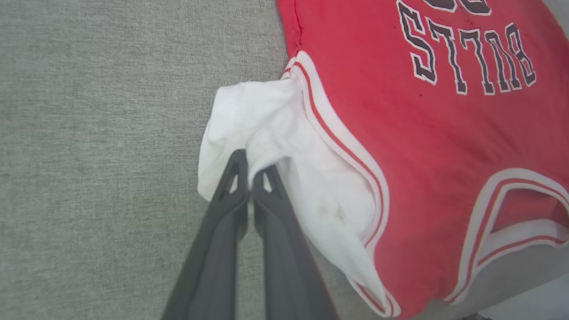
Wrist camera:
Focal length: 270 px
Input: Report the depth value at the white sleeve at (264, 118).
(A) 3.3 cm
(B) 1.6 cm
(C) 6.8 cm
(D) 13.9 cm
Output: (D) 13.9 cm
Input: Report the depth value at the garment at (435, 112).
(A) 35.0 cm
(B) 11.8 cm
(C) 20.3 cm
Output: (C) 20.3 cm
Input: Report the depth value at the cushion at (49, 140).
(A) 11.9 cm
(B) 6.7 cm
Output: (A) 11.9 cm
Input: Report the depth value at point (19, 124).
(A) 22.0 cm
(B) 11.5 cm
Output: (B) 11.5 cm
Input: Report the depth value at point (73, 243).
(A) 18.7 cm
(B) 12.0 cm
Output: (B) 12.0 cm
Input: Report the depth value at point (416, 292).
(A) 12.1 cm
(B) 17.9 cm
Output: (B) 17.9 cm
